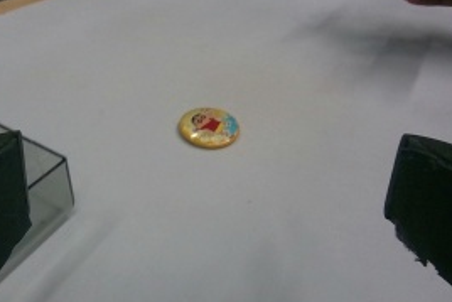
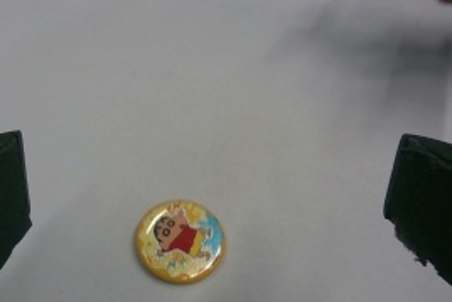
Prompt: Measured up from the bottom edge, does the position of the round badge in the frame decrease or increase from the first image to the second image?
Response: Decrease.

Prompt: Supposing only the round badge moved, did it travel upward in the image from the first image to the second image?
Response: No.

